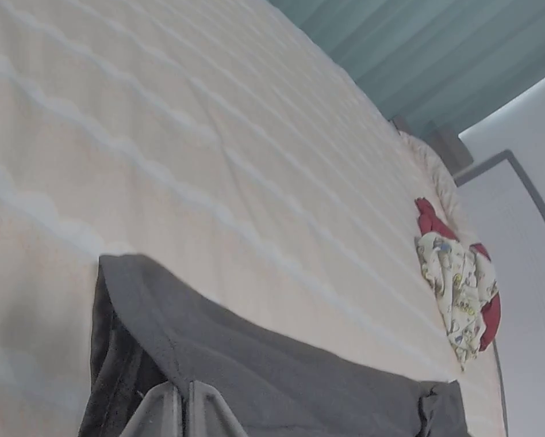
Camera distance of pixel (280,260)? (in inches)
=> 10.6
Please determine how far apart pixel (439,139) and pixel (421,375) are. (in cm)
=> 173.6
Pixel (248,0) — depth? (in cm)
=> 76.1
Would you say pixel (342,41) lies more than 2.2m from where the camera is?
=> No.
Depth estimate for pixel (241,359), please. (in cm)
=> 18.2
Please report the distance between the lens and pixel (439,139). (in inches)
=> 70.2
